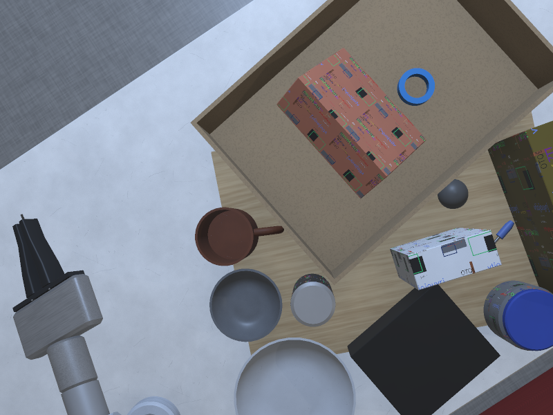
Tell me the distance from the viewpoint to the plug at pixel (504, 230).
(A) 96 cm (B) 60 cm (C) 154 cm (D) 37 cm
A
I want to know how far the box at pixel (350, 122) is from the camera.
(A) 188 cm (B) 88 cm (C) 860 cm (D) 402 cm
B
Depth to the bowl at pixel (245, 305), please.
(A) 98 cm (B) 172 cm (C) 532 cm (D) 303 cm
A
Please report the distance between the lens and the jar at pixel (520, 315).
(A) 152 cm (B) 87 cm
B
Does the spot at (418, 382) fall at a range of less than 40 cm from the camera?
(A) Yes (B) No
B
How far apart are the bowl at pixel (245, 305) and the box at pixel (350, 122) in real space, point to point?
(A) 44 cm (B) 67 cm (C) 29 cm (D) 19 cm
C
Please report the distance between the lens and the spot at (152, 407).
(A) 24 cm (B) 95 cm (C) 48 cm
B
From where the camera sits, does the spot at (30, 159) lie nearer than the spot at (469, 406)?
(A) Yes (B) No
A
